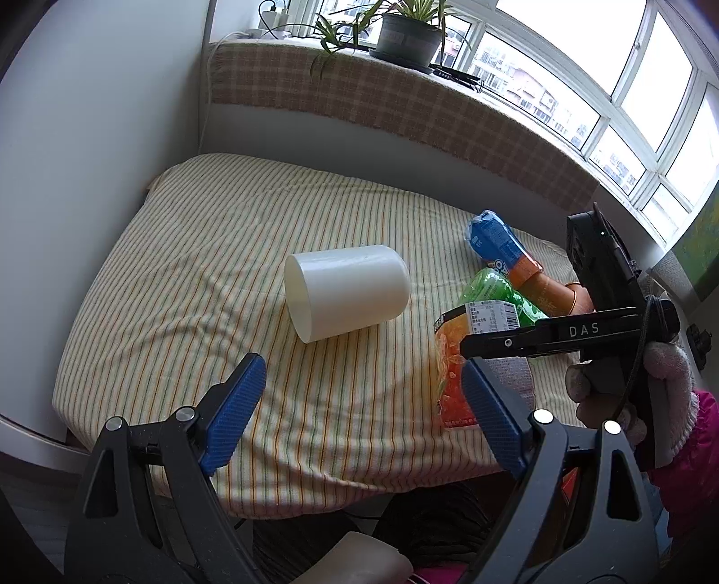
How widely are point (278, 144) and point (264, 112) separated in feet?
0.24

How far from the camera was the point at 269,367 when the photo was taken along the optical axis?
0.21 metres

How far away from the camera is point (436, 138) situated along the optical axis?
1.547ft

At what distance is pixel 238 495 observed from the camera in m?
0.14

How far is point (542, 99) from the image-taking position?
93.4 cm

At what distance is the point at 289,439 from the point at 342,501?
6.8 centimetres

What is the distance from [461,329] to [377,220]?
222 mm

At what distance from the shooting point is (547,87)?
0.88 m

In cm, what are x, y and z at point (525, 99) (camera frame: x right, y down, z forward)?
(81.5, -91.9, 96.1)

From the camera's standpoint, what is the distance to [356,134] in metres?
0.47

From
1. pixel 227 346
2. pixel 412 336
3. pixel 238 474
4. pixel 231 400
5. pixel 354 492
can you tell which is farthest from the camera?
pixel 412 336

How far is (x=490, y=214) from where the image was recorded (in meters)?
0.37

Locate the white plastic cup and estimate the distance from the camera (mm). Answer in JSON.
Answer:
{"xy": [348, 289], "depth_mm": 207}

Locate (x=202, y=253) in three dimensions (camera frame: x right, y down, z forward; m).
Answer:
(-0.169, -0.034, 0.261)

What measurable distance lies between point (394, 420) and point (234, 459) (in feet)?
0.44

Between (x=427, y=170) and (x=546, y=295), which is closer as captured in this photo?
(x=546, y=295)

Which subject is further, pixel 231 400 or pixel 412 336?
pixel 412 336

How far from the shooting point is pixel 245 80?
0.38 m
